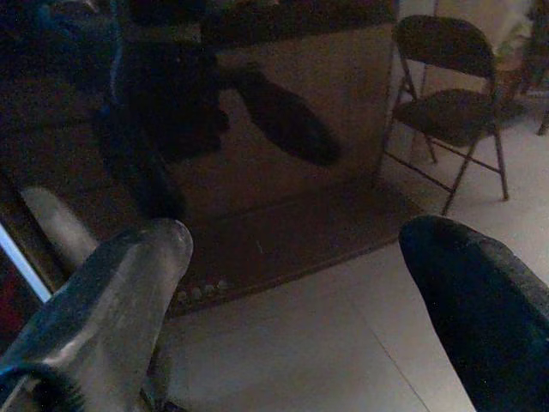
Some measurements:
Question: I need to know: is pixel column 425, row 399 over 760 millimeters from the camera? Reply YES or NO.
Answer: YES.

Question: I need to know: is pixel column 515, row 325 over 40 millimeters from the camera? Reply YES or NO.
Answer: YES.

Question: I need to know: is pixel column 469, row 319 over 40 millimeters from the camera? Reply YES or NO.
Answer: YES.

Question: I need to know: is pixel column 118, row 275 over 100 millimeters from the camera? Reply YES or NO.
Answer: NO.

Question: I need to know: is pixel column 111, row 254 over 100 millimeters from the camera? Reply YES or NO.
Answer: NO.

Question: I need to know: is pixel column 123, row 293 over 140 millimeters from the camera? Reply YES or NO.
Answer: NO.

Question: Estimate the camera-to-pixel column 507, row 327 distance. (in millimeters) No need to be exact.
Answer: 63 millimeters.

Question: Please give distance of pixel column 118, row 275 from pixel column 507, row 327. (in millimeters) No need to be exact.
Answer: 72 millimeters.

